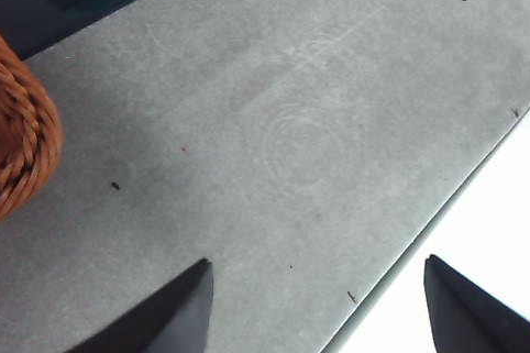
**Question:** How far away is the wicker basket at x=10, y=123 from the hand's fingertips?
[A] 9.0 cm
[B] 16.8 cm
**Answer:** B

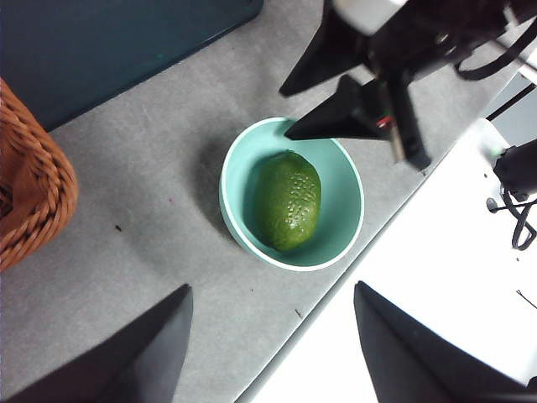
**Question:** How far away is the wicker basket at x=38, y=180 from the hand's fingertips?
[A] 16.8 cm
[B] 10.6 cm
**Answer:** A

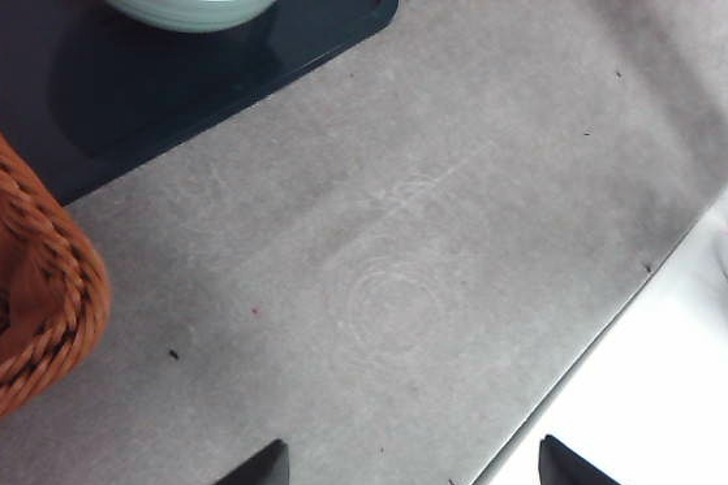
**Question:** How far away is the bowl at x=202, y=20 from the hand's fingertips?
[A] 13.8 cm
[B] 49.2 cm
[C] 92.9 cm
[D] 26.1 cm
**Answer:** D

